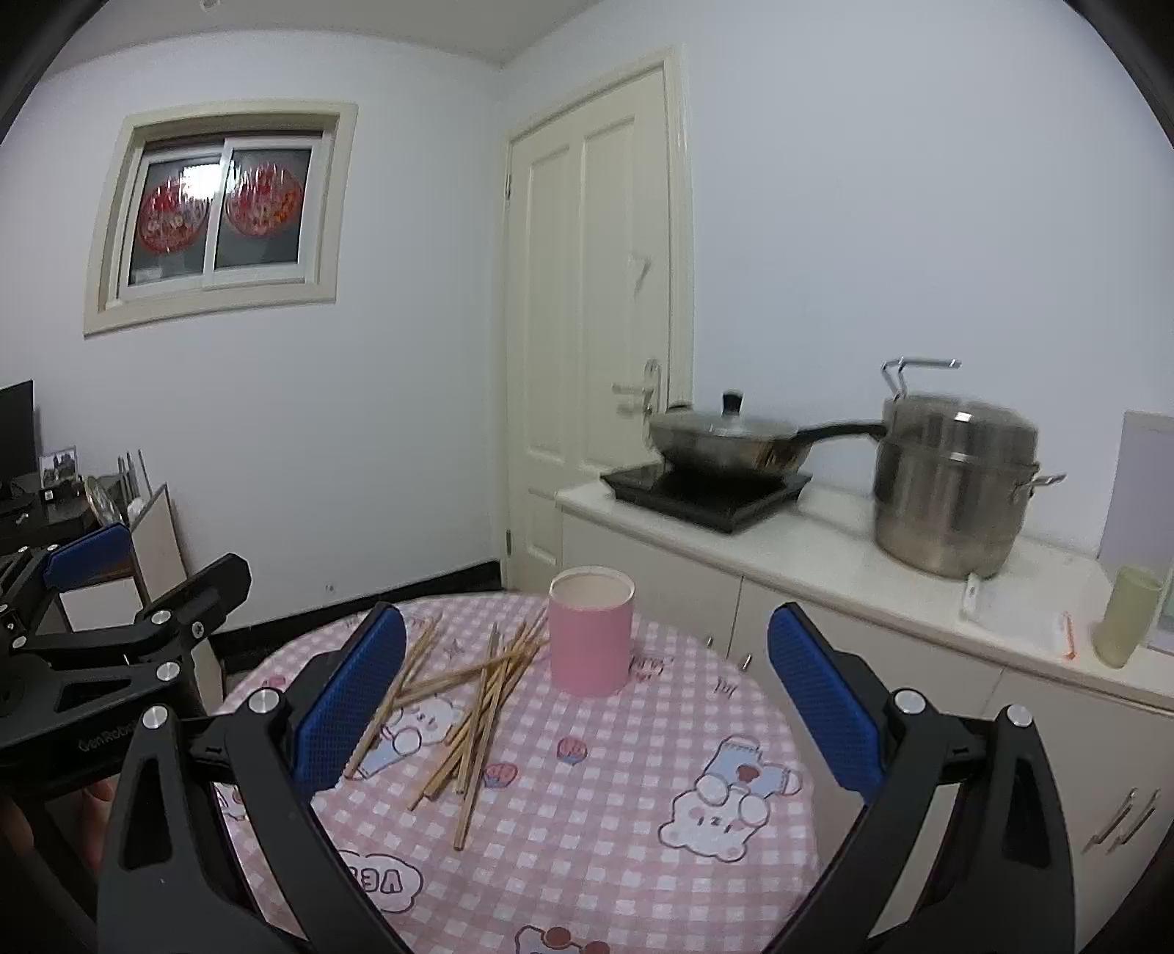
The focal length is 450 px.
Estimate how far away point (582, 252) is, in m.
1.38
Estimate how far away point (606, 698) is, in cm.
40.9
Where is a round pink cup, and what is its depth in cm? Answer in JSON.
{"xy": [588, 614], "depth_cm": 38.2}
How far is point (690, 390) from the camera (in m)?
1.16
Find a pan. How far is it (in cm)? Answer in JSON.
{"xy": [727, 445], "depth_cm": 69.5}
